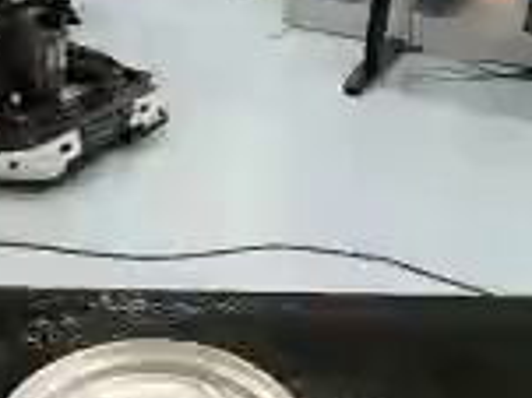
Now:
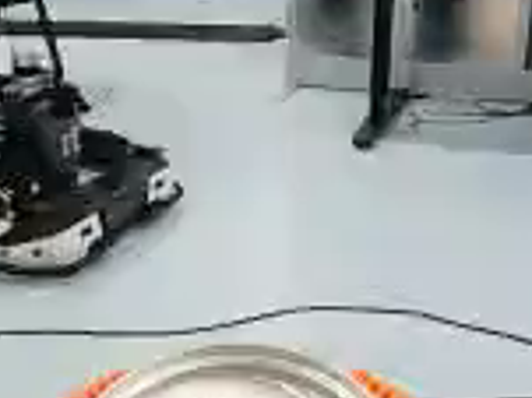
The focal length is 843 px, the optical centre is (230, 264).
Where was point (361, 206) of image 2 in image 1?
[346, 152]
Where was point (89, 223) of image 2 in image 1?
[69, 140]
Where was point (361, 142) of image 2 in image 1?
[352, 88]
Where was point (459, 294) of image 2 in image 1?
[436, 247]
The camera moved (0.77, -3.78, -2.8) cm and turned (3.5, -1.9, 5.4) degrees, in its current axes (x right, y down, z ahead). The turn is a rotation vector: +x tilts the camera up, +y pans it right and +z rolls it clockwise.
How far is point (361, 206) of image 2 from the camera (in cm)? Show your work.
Same point in image 1: (346, 152)
Lens distortion: small
Corrected for the turn = (346, 152) rotated by (-3.5, 1.9, -5.4) degrees = (365, 192)
Parallax in y = 192 - 206 = -14 px
Pixels from centre = 192 - 264 = -72 px
Depth = (focal length * move down - pixels from centre * move ahead) / parallax = (843 * (-3.78) - (-72) * (-2.8)) / (-14) = (-3186.54 - 201.6) / (-14) = -3388.14 / (-14) = 242.0 cm
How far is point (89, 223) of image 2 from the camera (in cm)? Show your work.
Same point in image 1: (69, 140)
Lens distortion: small
Corrected for the turn = (69, 140) rotated by (-3.5, 1.9, -5.4) degrees = (90, 207)
Parallax in y = 207 - 223 = -16 px
Pixels from centre = 207 - 264 = -57 px
Depth = (focal length * move down - pixels from centre * move ahead) / parallax = (843 * (-3.78) - (-57) * (-2.8)) / (-16) = (-3186.54 - 159.6) / (-16) = -3346.14 / (-16) = 209.1 cm
